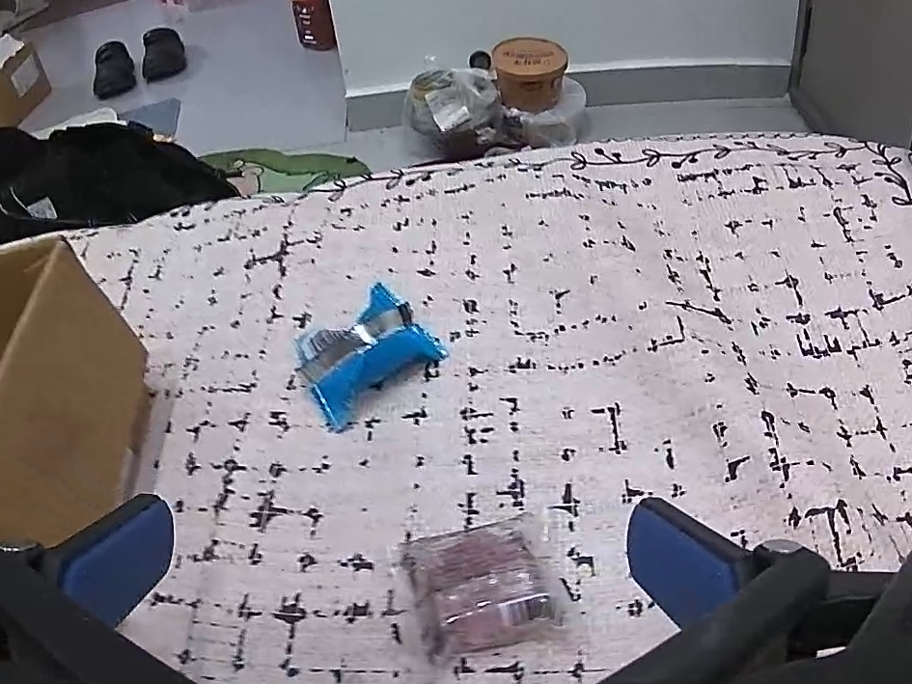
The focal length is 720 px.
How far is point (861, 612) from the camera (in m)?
0.073
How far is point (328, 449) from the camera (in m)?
0.297
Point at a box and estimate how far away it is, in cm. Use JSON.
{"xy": [40, 388], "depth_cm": 23.9}
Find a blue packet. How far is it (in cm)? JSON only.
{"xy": [367, 354], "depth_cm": 29.8}
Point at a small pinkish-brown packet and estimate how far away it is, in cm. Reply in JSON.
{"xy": [483, 589], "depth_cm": 21.7}
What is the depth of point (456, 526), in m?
0.260
